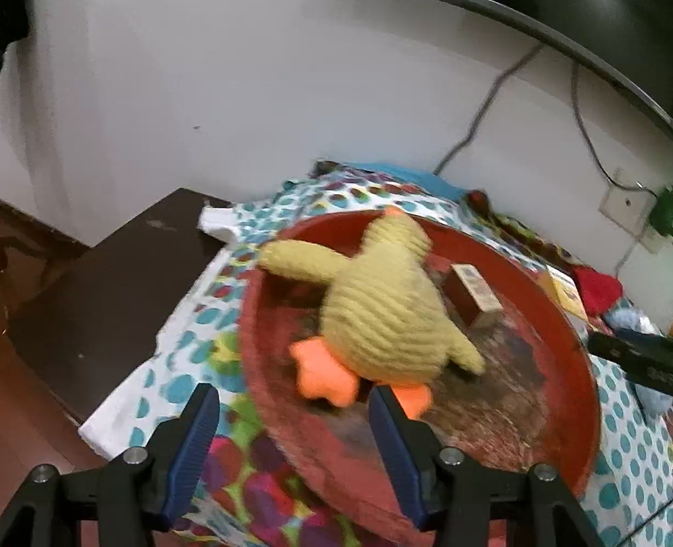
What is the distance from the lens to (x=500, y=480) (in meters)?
0.068

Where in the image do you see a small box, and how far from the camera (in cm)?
(473, 292), 29.8 cm

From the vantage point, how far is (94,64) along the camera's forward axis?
1.758 ft

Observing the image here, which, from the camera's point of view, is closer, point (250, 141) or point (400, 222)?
point (400, 222)

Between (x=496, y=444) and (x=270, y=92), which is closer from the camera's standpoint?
(x=496, y=444)

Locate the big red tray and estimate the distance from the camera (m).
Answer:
(571,360), 0.271 m

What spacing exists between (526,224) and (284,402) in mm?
488

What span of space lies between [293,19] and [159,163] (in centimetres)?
44.0

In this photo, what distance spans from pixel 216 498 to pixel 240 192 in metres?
0.587

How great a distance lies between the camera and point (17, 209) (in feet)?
3.390

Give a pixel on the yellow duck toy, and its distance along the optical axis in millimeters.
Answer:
(381, 317), 191 millimeters

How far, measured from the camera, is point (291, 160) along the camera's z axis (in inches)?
22.53

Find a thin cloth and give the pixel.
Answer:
(637, 448)

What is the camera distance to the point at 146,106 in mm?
579

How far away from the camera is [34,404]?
65.2 centimetres

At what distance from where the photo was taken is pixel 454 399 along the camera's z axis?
0.237m

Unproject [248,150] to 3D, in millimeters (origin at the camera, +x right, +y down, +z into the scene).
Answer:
(-159, -233, 586)

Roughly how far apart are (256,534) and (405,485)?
0.136m

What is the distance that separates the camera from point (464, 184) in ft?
1.639

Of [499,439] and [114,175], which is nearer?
[499,439]

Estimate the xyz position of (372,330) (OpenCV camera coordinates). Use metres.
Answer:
(0.021, 0.032, 0.192)
